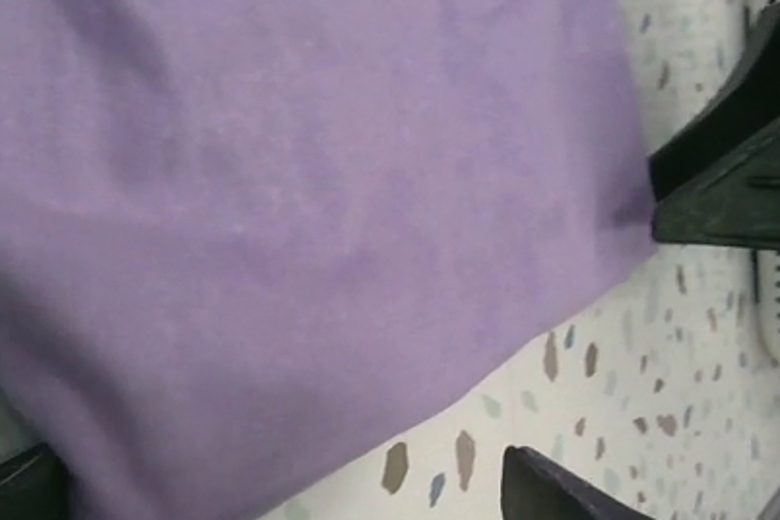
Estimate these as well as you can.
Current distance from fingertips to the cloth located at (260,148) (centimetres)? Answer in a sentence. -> The distance from the fingertips to the cloth located at (260,148) is 7.6 centimeters.
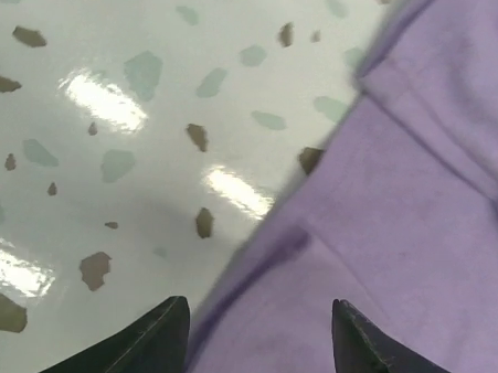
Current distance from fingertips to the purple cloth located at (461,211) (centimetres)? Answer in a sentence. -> The distance from the fingertips to the purple cloth is 14.2 centimeters.
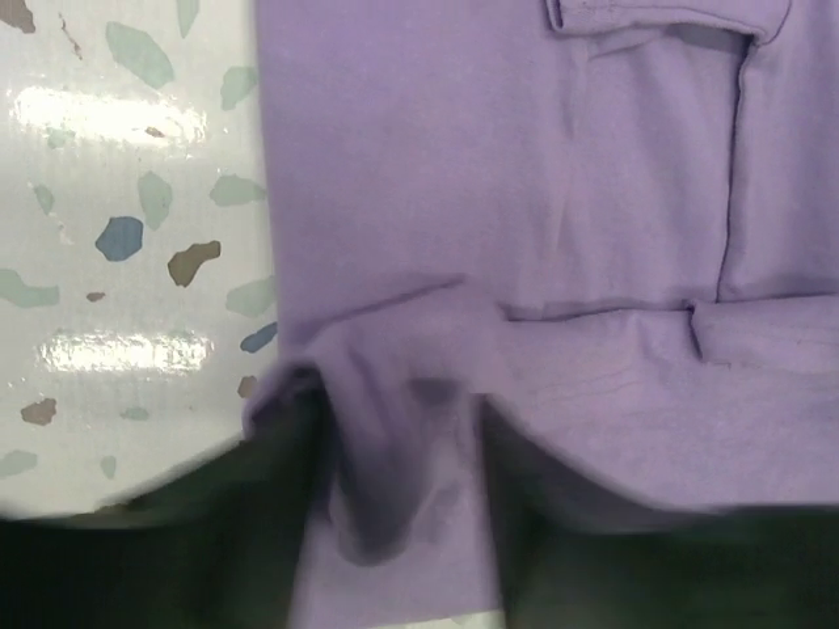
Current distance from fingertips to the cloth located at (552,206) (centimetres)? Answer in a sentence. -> The distance from the fingertips to the cloth is 9.8 centimeters.
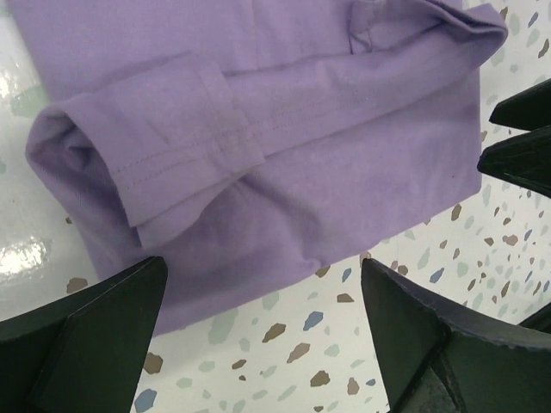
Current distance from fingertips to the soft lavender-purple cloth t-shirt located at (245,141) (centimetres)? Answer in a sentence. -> The distance from the fingertips to the soft lavender-purple cloth t-shirt is 6.2 centimeters.
